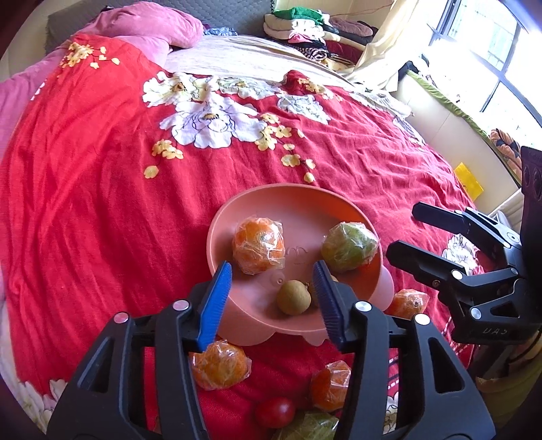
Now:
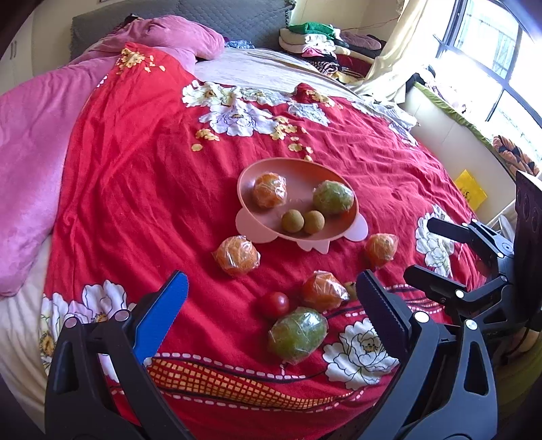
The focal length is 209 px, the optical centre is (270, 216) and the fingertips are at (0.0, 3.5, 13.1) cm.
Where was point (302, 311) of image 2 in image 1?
[311, 424]
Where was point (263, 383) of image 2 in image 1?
out of view
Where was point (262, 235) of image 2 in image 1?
[252, 333]
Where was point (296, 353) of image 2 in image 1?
out of view
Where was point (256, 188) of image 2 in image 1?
[237, 248]
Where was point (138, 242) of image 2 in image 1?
[84, 337]
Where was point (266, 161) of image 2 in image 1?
[251, 192]
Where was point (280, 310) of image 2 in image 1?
[283, 420]
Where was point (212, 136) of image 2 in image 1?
[173, 152]
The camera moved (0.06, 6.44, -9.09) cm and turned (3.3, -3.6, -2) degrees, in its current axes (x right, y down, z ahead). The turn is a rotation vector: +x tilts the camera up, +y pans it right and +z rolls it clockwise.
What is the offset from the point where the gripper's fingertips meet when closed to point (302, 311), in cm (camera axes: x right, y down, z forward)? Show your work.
In image 1: (311, 424)
Lens distortion: too large to triangulate
Depth by eye: about 16.6 cm
Right of the camera: about 2.7 cm
Down from the camera: about 8.2 cm
From the fingertips = (right, down, depth) - fingertips = (2.7, 8.2, 16.6) - (0.0, 3.5, 13.1) = (2.7, 4.7, 3.5) cm
Is that point where the fingertips would close? no
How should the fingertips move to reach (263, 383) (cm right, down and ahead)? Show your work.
In image 1: out of view, so can't triangulate
Depth by eye: about 13.1 cm
Right of the camera: about -0.6 cm
Down from the camera: about 13.7 cm
From the fingertips = (right, down, depth) - fingertips = (-0.6, 13.7, 13.1) - (0.0, 3.5, 13.1) = (-0.6, 10.2, 0.0) cm
Is that point where the fingertips would close? no
